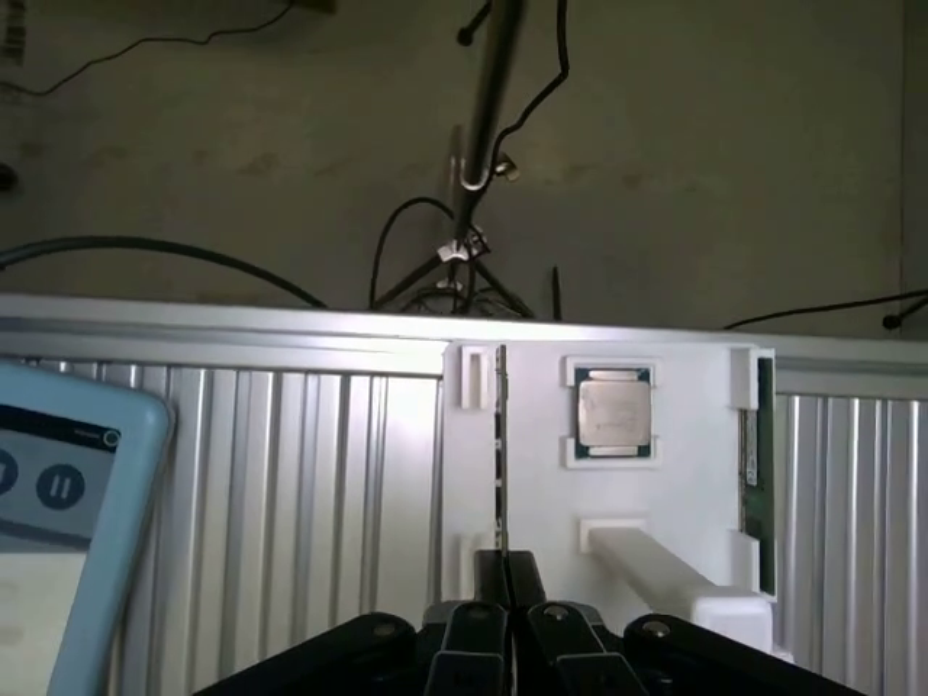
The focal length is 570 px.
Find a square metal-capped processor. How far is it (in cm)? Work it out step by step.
Pixel: (614, 398)
Opposite edges: (613, 369), (613, 456)
Size in the image = 456 - 369 = 87 px
True size ≈ 5.0 cm
Distance = focal length · true size / size in the image = 570 · 5.0 / 87 = 32.8 cm
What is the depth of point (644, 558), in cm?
26.8
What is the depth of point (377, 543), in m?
0.34
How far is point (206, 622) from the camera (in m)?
0.33
